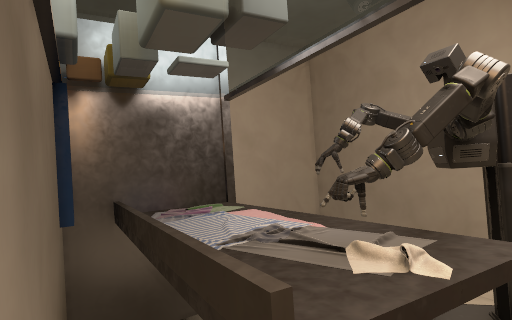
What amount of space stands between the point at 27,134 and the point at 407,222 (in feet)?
12.22

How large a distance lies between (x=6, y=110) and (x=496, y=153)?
1375mm

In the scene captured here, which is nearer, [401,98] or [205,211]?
[205,211]

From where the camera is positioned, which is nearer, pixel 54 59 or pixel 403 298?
pixel 403 298

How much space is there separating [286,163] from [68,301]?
330.4cm

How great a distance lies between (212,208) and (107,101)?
884 mm

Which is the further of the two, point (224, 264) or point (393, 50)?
point (393, 50)

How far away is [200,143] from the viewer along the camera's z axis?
2.15m

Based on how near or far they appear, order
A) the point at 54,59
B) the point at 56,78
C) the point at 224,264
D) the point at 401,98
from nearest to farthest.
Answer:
the point at 224,264
the point at 54,59
the point at 56,78
the point at 401,98

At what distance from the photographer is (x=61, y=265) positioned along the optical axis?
1.49m

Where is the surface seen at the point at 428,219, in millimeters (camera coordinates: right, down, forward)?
(1814, 626, 3362)

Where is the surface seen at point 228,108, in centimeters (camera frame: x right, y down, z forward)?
(-19.2, -36.0, 223.6)

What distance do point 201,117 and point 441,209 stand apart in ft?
8.57

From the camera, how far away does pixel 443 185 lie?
10.524ft

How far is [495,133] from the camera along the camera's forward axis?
1.11 metres

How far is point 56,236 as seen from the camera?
4.159ft

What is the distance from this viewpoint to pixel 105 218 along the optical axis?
72.66 inches

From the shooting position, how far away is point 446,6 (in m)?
3.10

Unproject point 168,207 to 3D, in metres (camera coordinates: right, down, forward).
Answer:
(-0.554, 0.301, 2.025)

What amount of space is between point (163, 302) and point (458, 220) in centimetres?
278.6

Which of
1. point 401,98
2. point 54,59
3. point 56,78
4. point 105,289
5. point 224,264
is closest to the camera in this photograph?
point 224,264

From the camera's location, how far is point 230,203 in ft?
6.82

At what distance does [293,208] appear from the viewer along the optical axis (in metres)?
4.63
